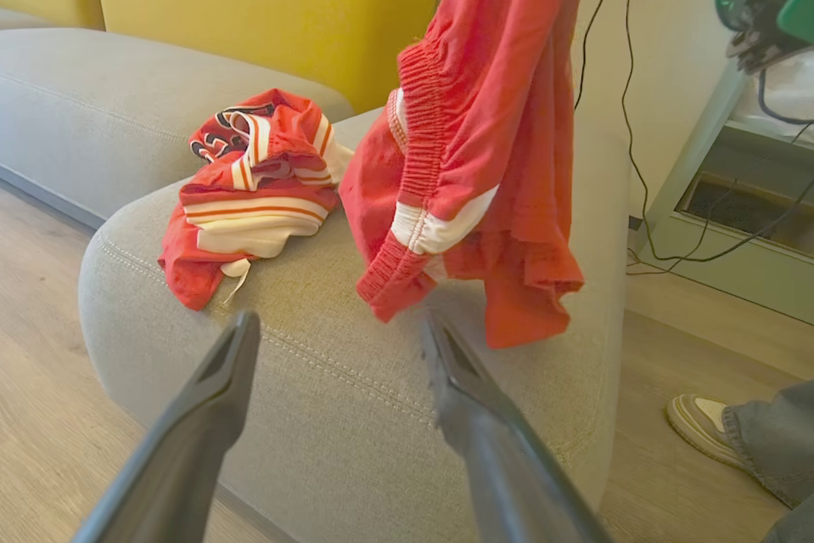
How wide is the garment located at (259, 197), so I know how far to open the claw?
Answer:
18.3 centimeters
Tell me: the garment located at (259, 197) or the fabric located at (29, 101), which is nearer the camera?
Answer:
the garment
